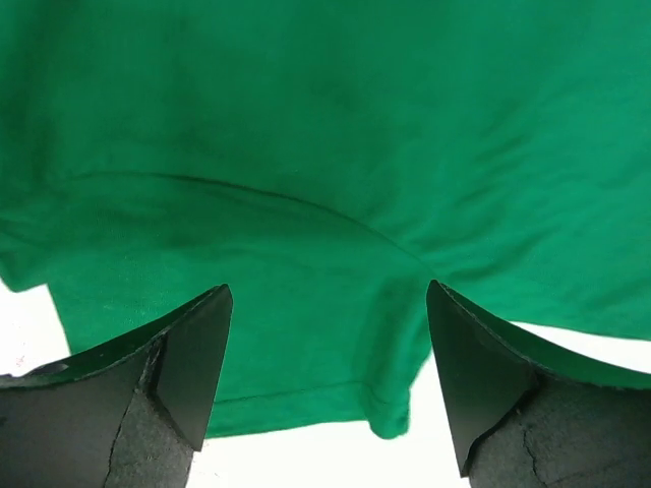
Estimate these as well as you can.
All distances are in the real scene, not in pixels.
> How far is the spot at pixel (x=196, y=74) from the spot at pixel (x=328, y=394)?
About 16.6 cm
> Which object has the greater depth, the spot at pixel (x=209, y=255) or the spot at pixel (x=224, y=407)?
The spot at pixel (x=224, y=407)
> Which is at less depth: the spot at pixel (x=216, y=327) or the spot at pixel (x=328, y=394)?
The spot at pixel (x=216, y=327)
